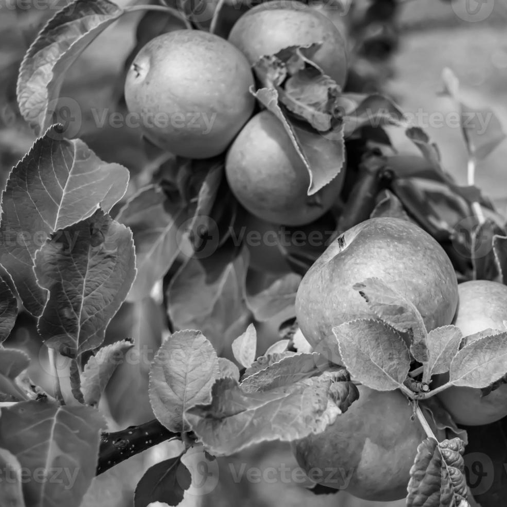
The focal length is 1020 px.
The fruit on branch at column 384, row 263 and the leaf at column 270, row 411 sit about 9 centimetres from each other.
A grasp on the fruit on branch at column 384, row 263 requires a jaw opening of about 7 centimetres.
